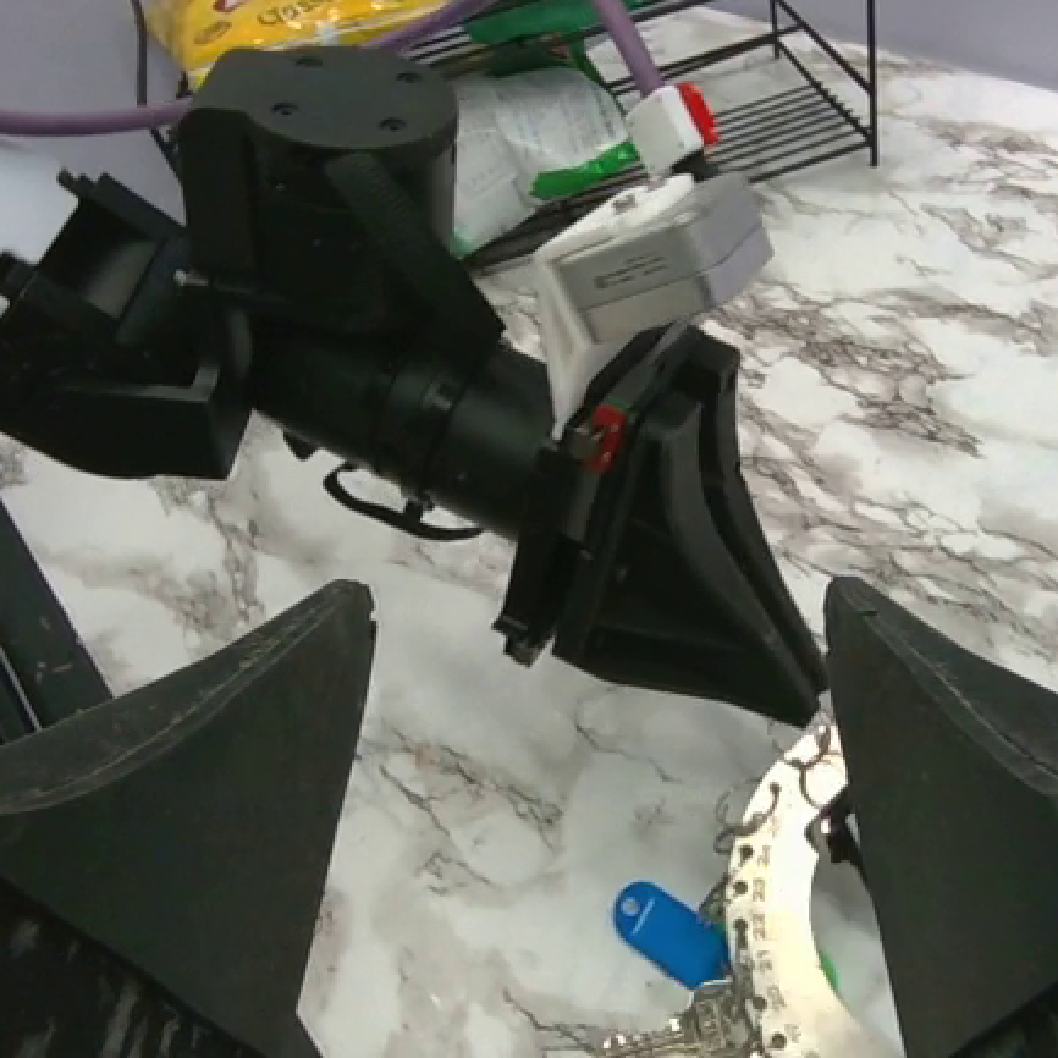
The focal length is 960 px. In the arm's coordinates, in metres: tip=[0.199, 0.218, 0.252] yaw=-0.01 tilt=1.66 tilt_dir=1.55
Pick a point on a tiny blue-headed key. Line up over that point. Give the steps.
Tiny blue-headed key: at (665, 929)
Going straight down, the gripper lands at: (737, 1023)
Error right in the image ≈ -0.023 m
Error up in the image ≈ 0.034 m
Image right, in the arm's axes = (cos(yaw), sin(yaw)) = (cos(-0.01), sin(-0.01)) = (1.000, -0.010)
Image up, in the arm's axes = (-sin(yaw), cos(yaw)) = (0.010, 1.000)
Move = error right × image right + error up × image up = -0.023 × (1.000, -0.010) + 0.034 × (0.010, 1.000) = (-0.023, 0.034) m
New position = tip + move = (0.199, 0.218) + (-0.023, 0.034) = (0.176, 0.252) m
Distance to move = √((-0.023)² + 0.034²) = 0.041 m
Lined up before moving (within 0.02 m)? 0.041 ≥ 0.02, so no
